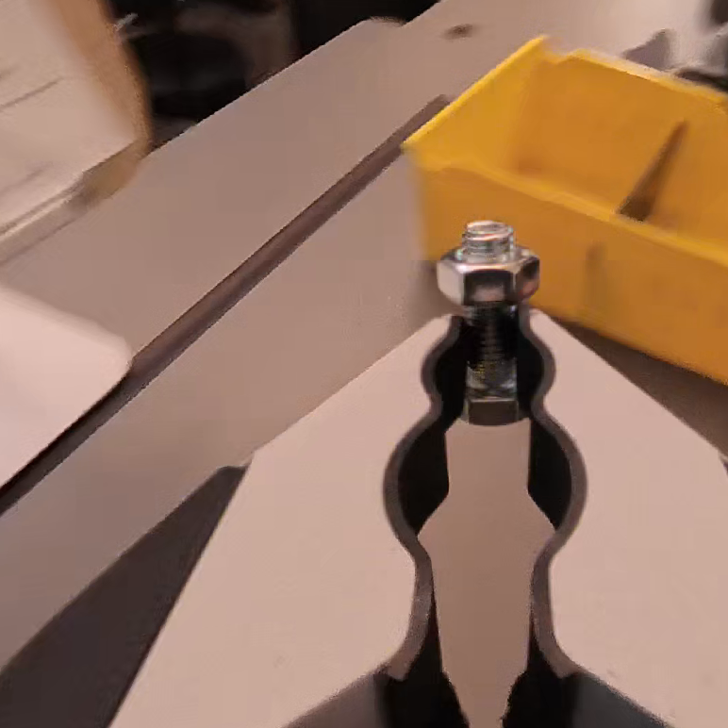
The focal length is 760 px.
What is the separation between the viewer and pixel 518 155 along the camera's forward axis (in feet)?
2.243

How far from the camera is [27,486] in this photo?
0.465 m

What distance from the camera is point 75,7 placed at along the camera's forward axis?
421 mm

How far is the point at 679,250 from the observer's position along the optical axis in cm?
44.5

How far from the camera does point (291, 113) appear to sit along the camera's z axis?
755 mm

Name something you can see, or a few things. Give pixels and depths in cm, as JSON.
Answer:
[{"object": "silver threaded bolt", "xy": [485, 355], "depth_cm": 13.7}]

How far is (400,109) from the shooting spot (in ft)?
2.501

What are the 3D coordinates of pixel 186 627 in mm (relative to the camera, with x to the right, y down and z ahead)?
(-16, 26, 78)

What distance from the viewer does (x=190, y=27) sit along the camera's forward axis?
253.8 cm

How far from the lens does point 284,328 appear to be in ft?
1.793
